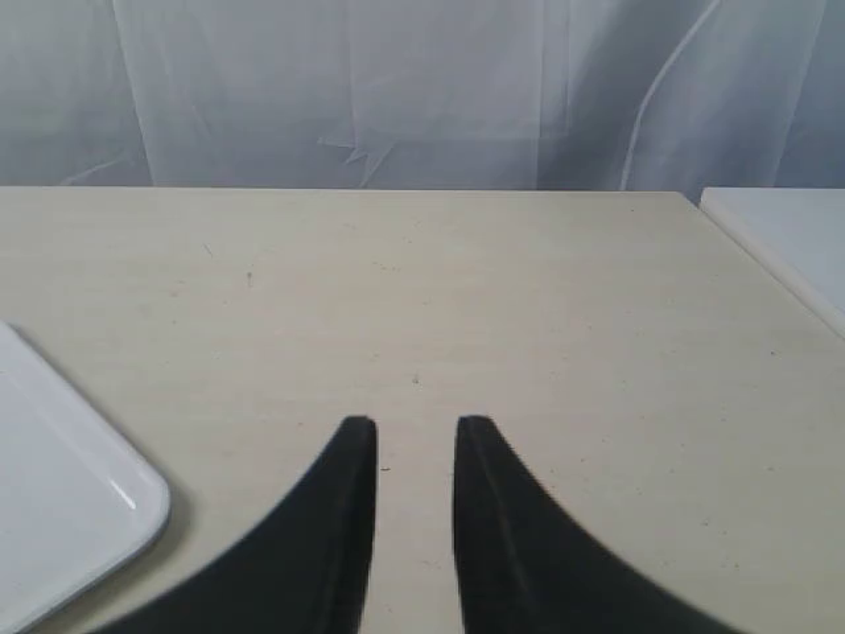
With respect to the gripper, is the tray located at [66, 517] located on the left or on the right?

My answer: left.

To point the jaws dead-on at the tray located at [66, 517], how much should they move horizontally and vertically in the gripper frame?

Move 16.7cm left and 14.0cm down.

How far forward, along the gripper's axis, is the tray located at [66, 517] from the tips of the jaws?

Around 15.8cm to go.

